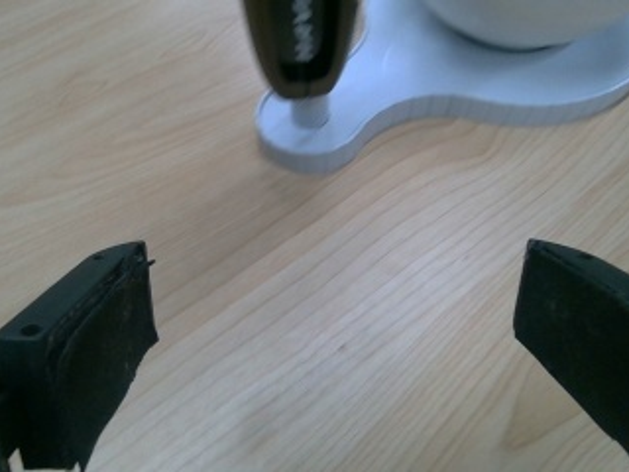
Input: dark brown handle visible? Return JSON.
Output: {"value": true}
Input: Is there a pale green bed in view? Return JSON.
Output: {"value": false}
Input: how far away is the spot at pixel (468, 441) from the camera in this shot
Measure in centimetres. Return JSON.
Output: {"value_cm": 16.4}
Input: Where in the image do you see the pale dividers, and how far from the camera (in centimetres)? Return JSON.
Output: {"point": null, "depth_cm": null}
